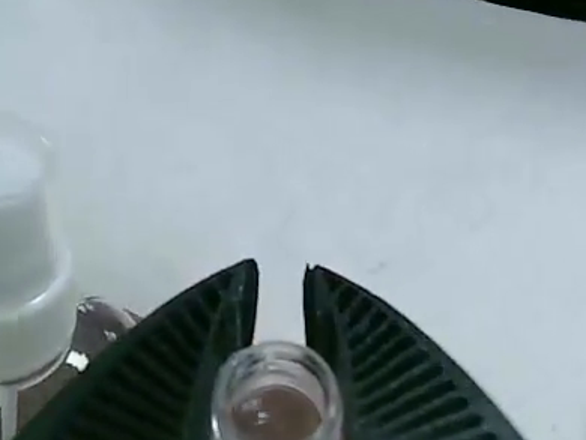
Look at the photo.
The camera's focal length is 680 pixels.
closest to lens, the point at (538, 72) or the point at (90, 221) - the point at (90, 221)
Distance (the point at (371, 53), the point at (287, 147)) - 8.5 centimeters
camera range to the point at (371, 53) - 36.4 centimeters
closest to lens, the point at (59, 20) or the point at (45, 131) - the point at (45, 131)
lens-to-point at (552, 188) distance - 29.4 centimeters
